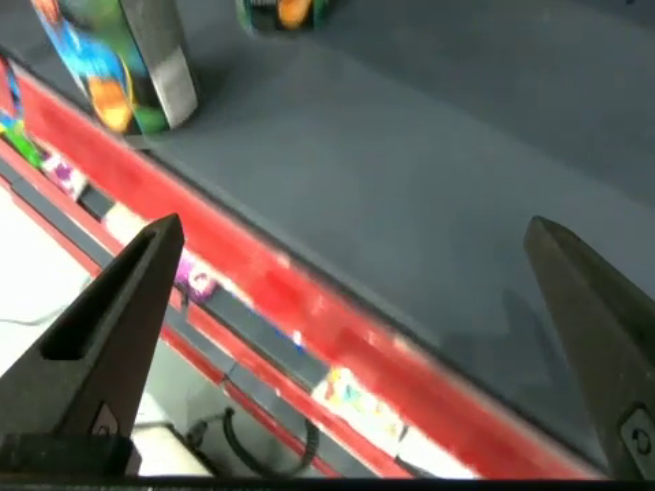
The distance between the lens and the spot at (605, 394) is 8.7 centimeters.
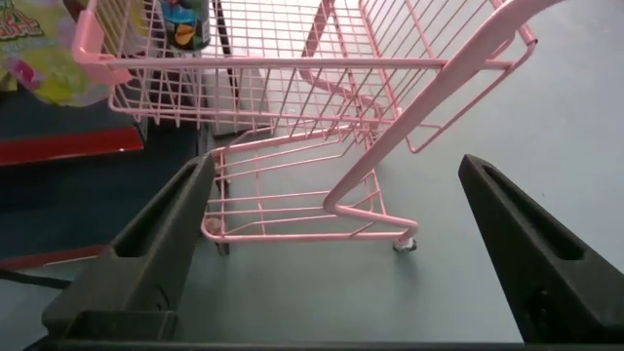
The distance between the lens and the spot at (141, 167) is 93.3 centimeters.
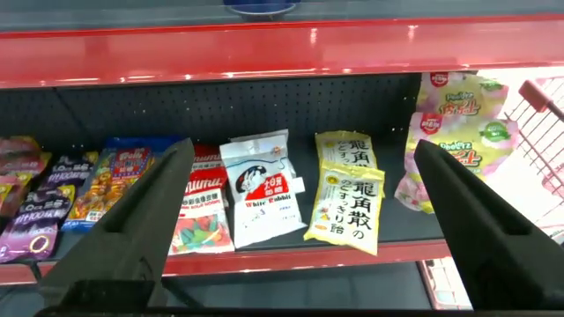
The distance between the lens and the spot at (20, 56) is 22.5 centimeters.
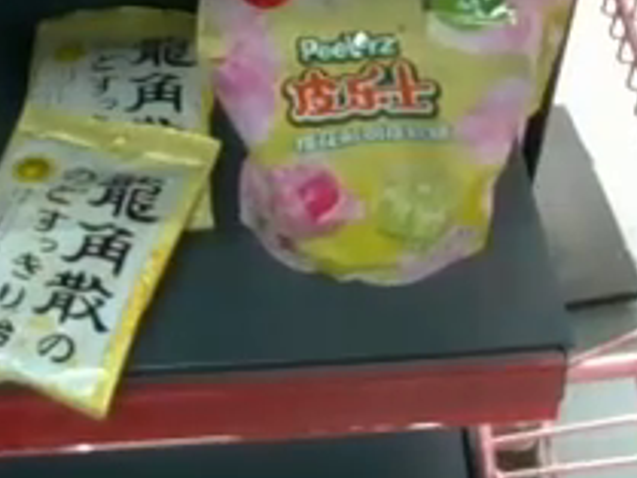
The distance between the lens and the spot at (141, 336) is 58.5 centimeters.
